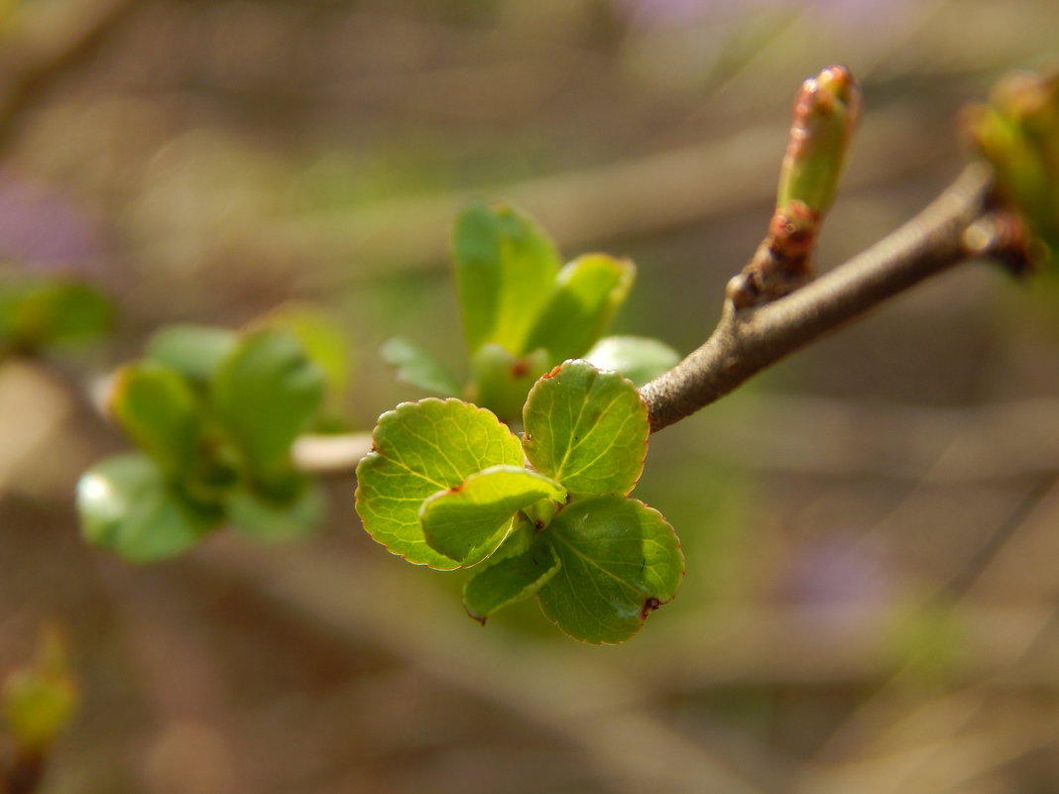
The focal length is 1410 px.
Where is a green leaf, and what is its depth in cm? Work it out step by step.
Location: (425, 468)
Edges: (371, 533), (477, 406)
Apparent size = √((477 - 371)² + (533 - 406)²) = 165 px
True size ≈ 1.1 cm
Distance from the camera = focal length × true size / apparent size = 1410 × 1.1 / 165 = 9.4 cm
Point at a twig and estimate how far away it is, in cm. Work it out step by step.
Location: (777, 317)
Edges: (311, 471), (984, 212)
Apparent size = √((984 - 311)² + (471 - 212)²) = 721 px
True size ≈ 5.8 cm
Distance from the camera = focal length × true size / apparent size = 1410 × 5.8 / 721 = 11.3 cm
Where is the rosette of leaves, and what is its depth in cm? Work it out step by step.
Location: (528, 503)
Edges: (375, 449), (680, 554)
Apparent size = √((680 - 375)² + (554 - 449)²) = 323 px
True size ≈ 2.2 cm
Distance from the camera = focal length × true size / apparent size = 1410 × 2.2 / 323 = 9.6 cm
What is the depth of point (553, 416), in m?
0.097
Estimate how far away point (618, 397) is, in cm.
9.5
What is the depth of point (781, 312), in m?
0.109
